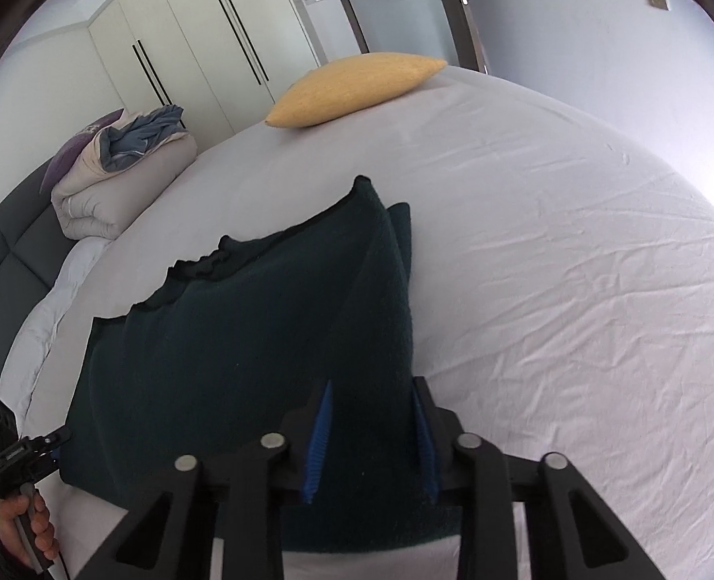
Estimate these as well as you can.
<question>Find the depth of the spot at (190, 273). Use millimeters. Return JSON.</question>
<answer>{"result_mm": 313}</answer>
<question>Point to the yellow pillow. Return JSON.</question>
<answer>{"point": [354, 88]}</answer>
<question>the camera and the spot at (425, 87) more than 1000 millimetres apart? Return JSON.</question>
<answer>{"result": false}</answer>
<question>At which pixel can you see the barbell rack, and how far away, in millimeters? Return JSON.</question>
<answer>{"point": null, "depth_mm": null}</answer>
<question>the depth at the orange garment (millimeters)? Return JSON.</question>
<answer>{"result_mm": null}</answer>
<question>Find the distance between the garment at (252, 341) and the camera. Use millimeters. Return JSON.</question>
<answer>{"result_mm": 200}</answer>
